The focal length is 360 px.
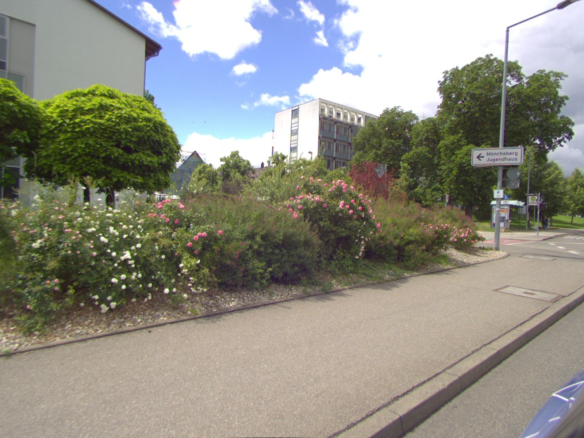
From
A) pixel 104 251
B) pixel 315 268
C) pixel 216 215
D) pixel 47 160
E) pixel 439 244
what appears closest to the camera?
pixel 104 251

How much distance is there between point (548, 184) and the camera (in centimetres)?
4627

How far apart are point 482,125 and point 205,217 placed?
4379cm

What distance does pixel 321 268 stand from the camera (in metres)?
7.08

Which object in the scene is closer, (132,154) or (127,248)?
(127,248)

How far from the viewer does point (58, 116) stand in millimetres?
8021

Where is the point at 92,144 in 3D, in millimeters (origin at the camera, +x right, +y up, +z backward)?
(-4598, 1637, -8076)

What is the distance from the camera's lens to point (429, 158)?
43915 mm

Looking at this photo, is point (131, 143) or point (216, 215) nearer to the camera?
point (216, 215)

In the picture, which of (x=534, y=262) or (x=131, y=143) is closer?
(x=131, y=143)

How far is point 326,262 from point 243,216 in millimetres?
1802

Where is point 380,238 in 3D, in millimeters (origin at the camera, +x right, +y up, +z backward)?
(1999, -435, -8341)

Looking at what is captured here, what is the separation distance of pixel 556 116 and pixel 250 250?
141ft

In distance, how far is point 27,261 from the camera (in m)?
3.81

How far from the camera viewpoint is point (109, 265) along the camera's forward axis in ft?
13.8

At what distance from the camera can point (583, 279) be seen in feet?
27.8

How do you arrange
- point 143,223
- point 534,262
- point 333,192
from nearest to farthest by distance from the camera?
point 143,223
point 333,192
point 534,262

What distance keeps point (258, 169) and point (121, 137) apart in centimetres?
333

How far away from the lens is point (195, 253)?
5.42 metres

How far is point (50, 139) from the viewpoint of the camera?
26.8ft

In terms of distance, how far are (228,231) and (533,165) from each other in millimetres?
52991

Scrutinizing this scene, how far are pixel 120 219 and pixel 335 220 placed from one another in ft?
14.3

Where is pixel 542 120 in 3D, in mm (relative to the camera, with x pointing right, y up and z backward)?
(25789, 9724, -38671)
